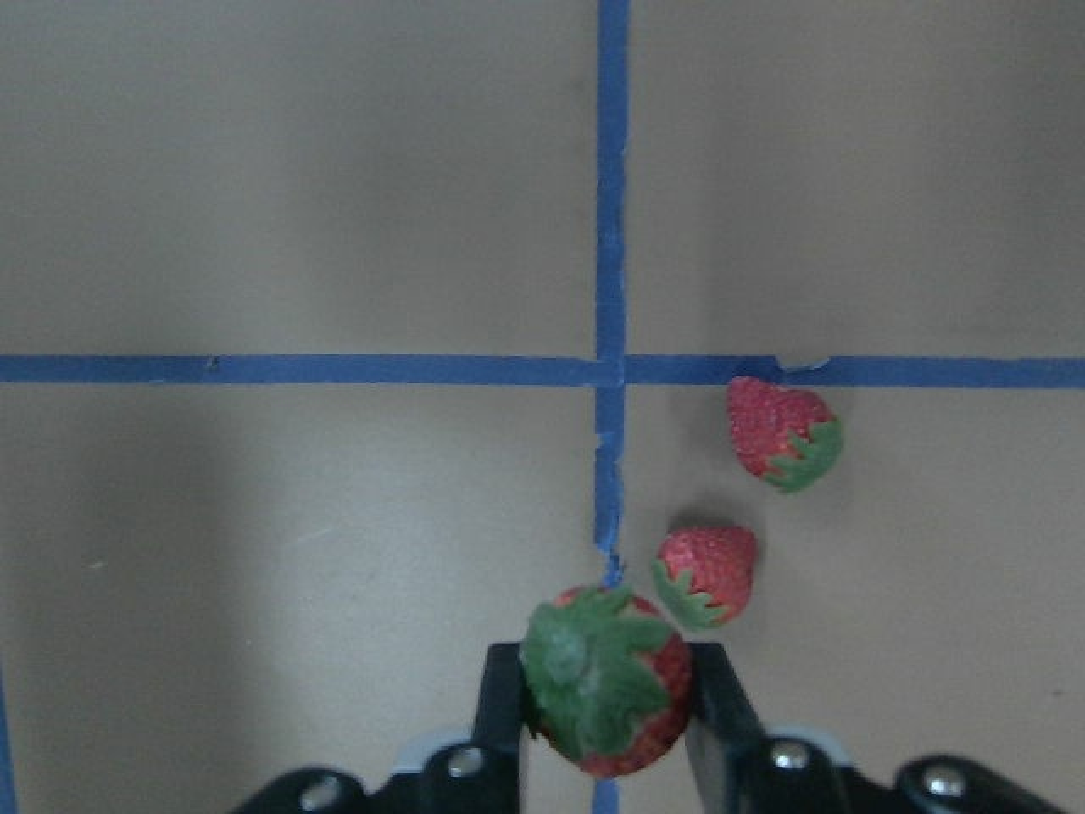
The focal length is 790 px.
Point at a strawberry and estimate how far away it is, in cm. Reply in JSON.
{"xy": [607, 669], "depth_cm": 13.0}
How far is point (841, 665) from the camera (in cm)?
26.7
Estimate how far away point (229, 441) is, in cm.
27.5
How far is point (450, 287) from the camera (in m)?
0.260
